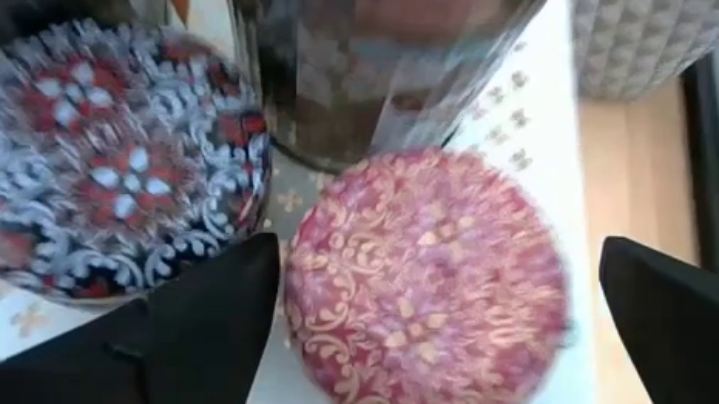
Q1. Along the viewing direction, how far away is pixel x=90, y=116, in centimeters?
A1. 10.3 centimeters.

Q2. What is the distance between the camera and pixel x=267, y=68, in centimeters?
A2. 11.4 centimeters.

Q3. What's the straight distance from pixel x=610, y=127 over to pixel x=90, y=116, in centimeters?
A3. 36.0 centimeters.

